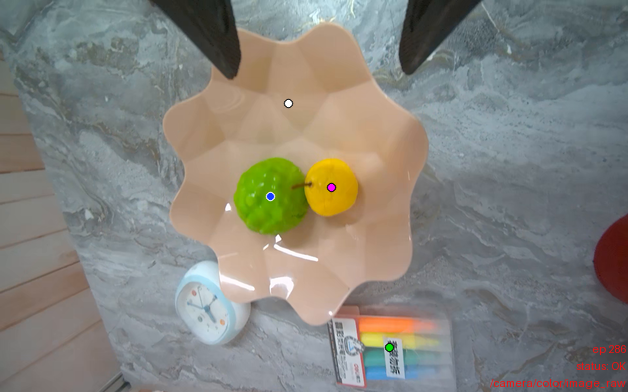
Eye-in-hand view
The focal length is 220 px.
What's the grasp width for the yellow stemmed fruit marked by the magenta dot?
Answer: About 1.9 inches.
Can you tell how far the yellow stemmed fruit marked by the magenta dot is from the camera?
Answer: About 7.7 inches.
